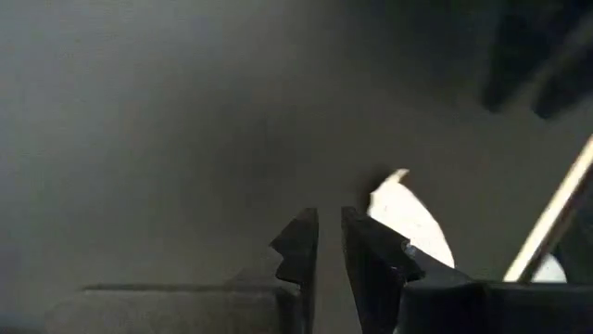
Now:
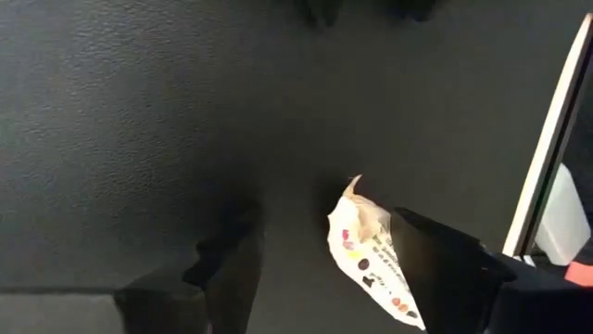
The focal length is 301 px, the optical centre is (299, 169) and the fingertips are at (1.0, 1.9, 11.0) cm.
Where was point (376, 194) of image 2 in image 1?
[416, 189]
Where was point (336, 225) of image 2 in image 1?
[380, 201]
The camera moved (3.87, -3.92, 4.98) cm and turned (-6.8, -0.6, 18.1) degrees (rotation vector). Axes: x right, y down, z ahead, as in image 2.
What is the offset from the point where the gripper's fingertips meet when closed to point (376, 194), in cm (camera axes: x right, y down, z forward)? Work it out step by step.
Match in image 1: (416, 189)
Lens distortion: small
Corrected for the turn = (416, 189) rotated by (6.8, 0.6, -18.1) degrees = (415, 116)
Parallax in y = 116 - 194 = -78 px
Pixels from centre = 116 - 169 = -53 px
Depth = (focal length * move down - pixels from centre * move ahead) / parallax = (301 * (-3.92) - (-53) * 4.98) / (-78) = (-1179.92 - (-263.94)) / (-78) = -915.98 / (-78) = 11.7 cm
Right of the camera = (x - centre x) * depth / focal length = (376 - 299) * 11.7 / 301 = 3.0 cm
Down from the camera = (y - centre y) * depth / focal length = (194 - 169) * 11.7 / 301 = 1.0 cm
From the fingertips = (right, down, depth) - fingertips = (3.0, 1.0, 11.7) - (1.0, 1.9, 11.0) = (2.0, -0.9, 0.7) cm
If I closed now, would that point be between the fingertips? maybe
